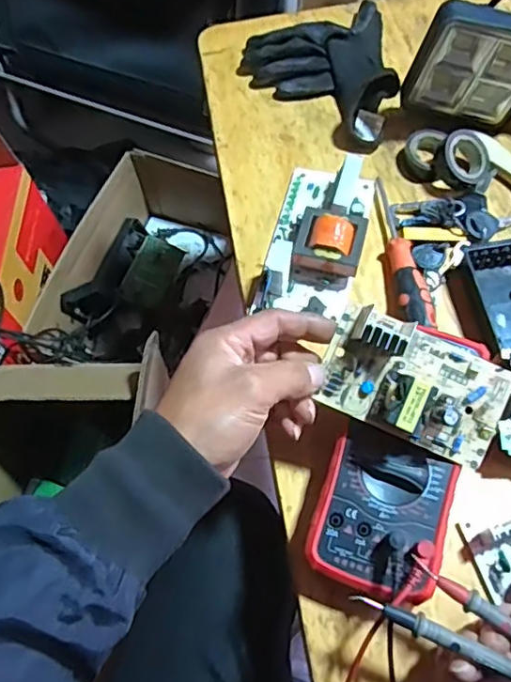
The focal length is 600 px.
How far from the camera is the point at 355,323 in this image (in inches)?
15.46

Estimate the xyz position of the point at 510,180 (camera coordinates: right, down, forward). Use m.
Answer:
(0.231, -0.145, 0.534)

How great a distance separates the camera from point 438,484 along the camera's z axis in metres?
0.393

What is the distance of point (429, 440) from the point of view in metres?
0.389

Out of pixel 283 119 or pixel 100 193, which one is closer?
pixel 283 119

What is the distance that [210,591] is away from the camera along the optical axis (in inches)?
18.95

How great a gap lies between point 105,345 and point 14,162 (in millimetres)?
339

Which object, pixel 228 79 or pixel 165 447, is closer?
pixel 165 447

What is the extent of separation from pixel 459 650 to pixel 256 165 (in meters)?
0.433

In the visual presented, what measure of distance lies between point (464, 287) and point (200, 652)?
1.186ft

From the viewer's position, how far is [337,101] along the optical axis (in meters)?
0.596

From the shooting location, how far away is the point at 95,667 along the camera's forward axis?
0.319 meters

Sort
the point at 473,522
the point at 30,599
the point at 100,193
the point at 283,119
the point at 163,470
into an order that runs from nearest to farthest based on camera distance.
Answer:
1. the point at 30,599
2. the point at 163,470
3. the point at 473,522
4. the point at 283,119
5. the point at 100,193

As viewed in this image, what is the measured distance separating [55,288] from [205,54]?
1.565 feet

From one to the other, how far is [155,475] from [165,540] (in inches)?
1.91

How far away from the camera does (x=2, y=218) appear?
913 millimetres

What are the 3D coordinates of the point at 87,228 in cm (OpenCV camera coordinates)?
(-28.1, -18.9, 101.3)

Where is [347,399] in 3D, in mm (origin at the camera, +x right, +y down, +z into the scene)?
(60, 39, 393)

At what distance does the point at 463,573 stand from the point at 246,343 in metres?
0.221

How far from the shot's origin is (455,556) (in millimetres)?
415

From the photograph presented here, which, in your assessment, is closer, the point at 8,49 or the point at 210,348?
the point at 210,348

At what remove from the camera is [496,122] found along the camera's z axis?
559 mm

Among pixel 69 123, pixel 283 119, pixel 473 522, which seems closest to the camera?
pixel 473 522
